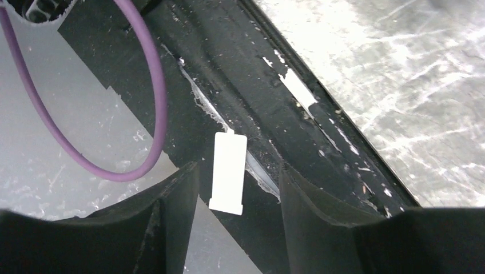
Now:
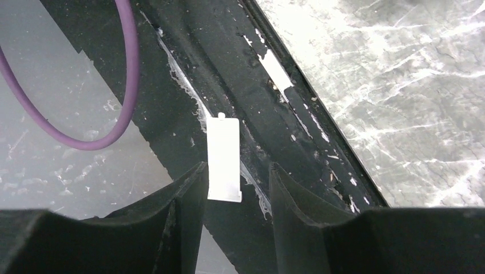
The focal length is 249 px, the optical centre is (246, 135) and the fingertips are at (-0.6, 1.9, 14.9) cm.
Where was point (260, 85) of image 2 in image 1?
[284, 104]
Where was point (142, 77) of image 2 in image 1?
[168, 106]
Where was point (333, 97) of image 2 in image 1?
[358, 109]
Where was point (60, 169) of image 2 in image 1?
[97, 199]
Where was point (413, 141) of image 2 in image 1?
[447, 147]
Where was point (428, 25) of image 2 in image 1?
[452, 29]
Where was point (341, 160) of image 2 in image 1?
[372, 171]
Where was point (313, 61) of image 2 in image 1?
[335, 76]
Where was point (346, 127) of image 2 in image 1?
[375, 138]
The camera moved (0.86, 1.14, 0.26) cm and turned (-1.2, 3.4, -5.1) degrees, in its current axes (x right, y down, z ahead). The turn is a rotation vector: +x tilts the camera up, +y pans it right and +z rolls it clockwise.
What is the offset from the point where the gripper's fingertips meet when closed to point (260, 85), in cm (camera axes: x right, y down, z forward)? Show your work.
In image 1: (284, 104)
Lens distortion: small
Corrected for the turn = (284, 104) rotated by (1.2, -3.4, 5.1) degrees = (272, 102)
Parallax in y = 102 - 85 = 17 px
Pixels from centre = 102 - 135 = -33 px
Depth = (focal length * move down - pixels from centre * move ahead) / parallax = (249 * 1.14 - (-33) * 0.26) / 17 = (283.86 - (-8.58)) / 17 = 292.44 / 17 = 17.2 cm
Right of the camera = (x - centre x) * depth / focal length = (260 - 246) * 17.2 / 249 = 1.0 cm
Down from the camera = (y - centre y) * depth / focal length = (85 - 135) * 17.2 / 249 = -3.5 cm
From the fingertips = (right, down, depth) - fingertips = (1.0, -3.5, 17.2) - (-0.6, 1.9, 14.9) = (1.6, -5.4, 2.3) cm
Would closing now pinch that exact spot? no
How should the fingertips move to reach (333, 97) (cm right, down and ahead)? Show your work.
In image 1: (358, 109)
Lens distortion: small
Corrected for the turn = (358, 109) rotated by (1.2, -3.4, 5.1) degrees = (343, 114)
Parallax in y = 114 - 97 = 17 px
Pixels from centre = 114 - 135 = -21 px
Depth = (focal length * move down - pixels from centre * move ahead) / parallax = (249 * 1.14 - (-21) * 0.26) / 17 = (283.86 - (-5.46)) / 17 = 289.32 / 17 = 17.0 cm
Right of the camera = (x - centre x) * depth / focal length = (333 - 246) * 17.0 / 249 = 5.9 cm
Down from the camera = (y - centre y) * depth / focal length = (97 - 135) * 17.0 / 249 = -2.6 cm
From the fingertips = (right, down, depth) - fingertips = (5.9, -2.6, 17.0) - (-0.6, 1.9, 14.9) = (6.5, -4.5, 2.1) cm
Would closing now pinch that exact spot? no
